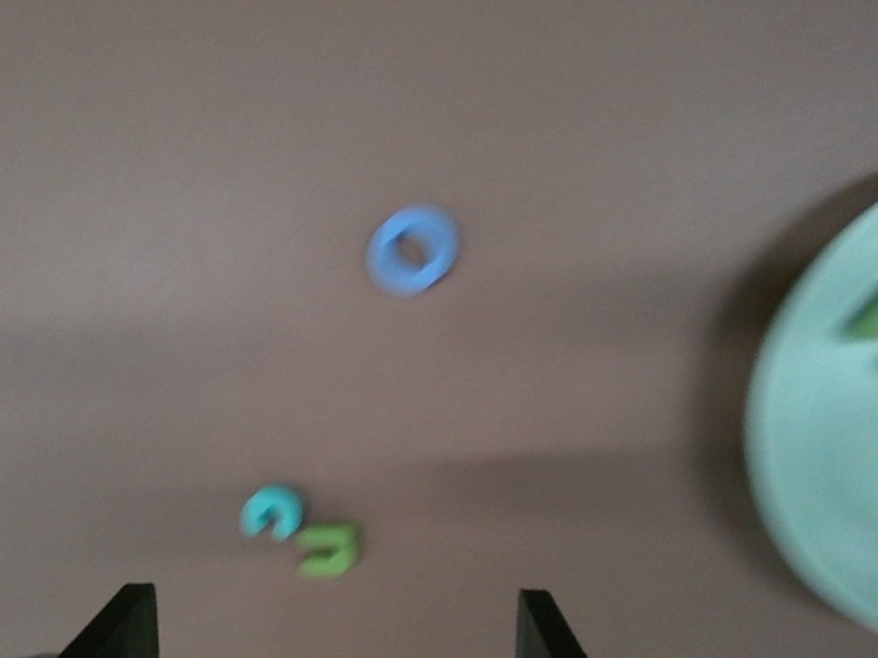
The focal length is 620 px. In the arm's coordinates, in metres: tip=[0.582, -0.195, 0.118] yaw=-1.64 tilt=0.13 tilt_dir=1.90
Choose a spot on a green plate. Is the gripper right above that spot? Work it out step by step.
Green plate: at (812, 396)
Spot straight below the gripper: (386, 483)
Offset right in the image ≈ 0.178 m
Offset up in the image ≈ 0.041 m
Image right, in the arm's axes = (cos(yaw), sin(yaw)) = (cos(-1.64), sin(-1.64)) = (-0.069, -0.998)
Image up, in the arm's axes = (-sin(yaw), cos(yaw)) = (0.998, -0.069)
Move = offset right × image right + offset up × image up = 0.178 × (-0.069, -0.998) + 0.041 × (0.998, -0.069) = (0.029, -0.180) m
Target = tip + move = (0.582, -0.195) + (0.029, -0.180) = (0.611, -0.375) m
Distance to move = √(0.029² + (-0.180)²) = 0.182 m
Lined up (within 0.02 m)? 0.182 ≥ 0.02, so no
